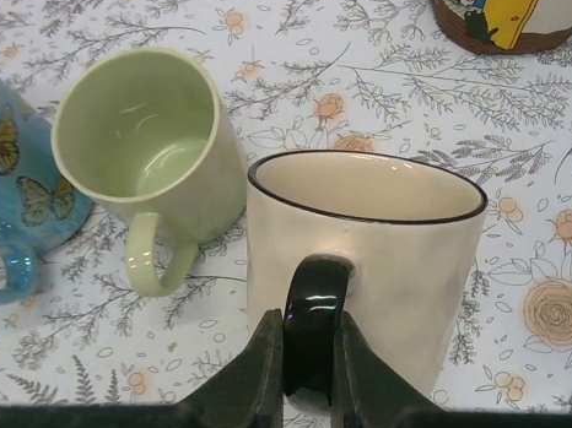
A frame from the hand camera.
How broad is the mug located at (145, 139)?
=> 7.5 centimeters
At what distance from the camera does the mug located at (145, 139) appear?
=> It's 30.4 centimeters away.
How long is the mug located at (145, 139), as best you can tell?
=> Roughly 11.3 centimeters at its longest.
